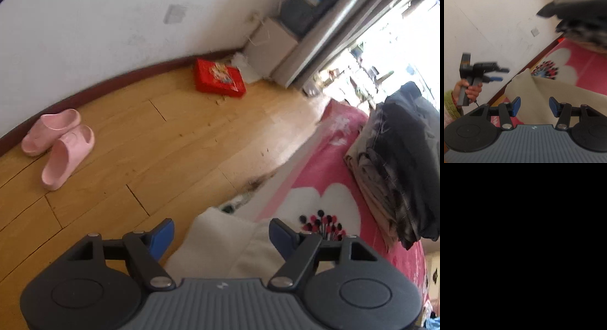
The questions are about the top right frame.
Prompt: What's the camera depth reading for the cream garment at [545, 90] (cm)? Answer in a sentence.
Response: It's roughly 26.4 cm from the lens.

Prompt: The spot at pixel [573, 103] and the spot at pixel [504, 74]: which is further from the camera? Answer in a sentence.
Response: My answer is the spot at pixel [504, 74].

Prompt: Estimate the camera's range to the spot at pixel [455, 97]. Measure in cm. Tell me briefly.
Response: 27.0 cm from the camera.

